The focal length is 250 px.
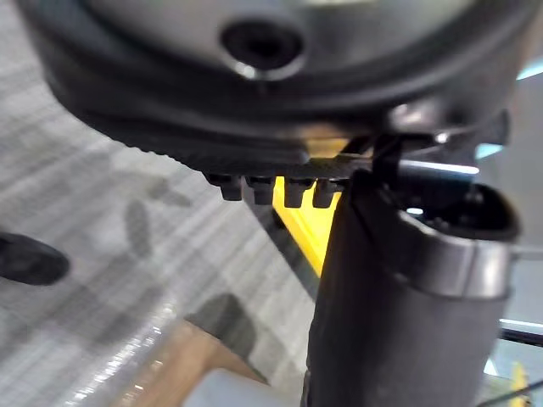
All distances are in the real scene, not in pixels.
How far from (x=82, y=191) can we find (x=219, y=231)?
1.010 feet

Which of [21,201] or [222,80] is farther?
[21,201]

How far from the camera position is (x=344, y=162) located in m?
0.075

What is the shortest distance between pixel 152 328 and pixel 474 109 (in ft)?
2.241

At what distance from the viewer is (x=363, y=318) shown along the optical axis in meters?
0.057

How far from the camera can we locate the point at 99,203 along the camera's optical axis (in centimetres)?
53.4

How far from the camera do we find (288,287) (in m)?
0.840

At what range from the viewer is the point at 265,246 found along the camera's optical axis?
0.790 meters

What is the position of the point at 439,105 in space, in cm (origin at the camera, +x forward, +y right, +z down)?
(4.8, 2.9, -2.1)

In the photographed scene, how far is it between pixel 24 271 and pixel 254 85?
2.071ft

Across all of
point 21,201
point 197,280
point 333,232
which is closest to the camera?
point 333,232

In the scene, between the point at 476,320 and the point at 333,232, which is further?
the point at 333,232

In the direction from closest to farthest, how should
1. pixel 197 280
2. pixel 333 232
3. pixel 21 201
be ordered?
1. pixel 333 232
2. pixel 21 201
3. pixel 197 280

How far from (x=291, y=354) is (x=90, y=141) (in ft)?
2.634

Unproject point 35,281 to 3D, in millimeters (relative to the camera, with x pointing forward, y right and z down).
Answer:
(463, -459, 117)

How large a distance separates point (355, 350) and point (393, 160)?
1.76 inches

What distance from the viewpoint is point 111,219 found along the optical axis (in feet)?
1.784

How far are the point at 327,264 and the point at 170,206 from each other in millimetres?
620

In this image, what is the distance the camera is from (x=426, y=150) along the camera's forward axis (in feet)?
0.177

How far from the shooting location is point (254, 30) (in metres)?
0.040

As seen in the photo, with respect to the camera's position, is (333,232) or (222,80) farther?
(333,232)

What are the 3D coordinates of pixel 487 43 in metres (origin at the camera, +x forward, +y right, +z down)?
(0.040, 0.032, -0.028)

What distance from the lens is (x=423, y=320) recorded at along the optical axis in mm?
49
